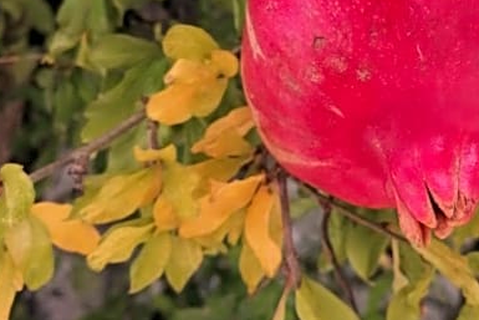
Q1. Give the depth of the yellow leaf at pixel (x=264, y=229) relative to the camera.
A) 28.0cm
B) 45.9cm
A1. B) 45.9cm

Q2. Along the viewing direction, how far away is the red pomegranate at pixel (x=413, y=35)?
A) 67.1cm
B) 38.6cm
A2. B) 38.6cm

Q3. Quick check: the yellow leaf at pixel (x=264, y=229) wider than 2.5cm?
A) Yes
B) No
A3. B) No

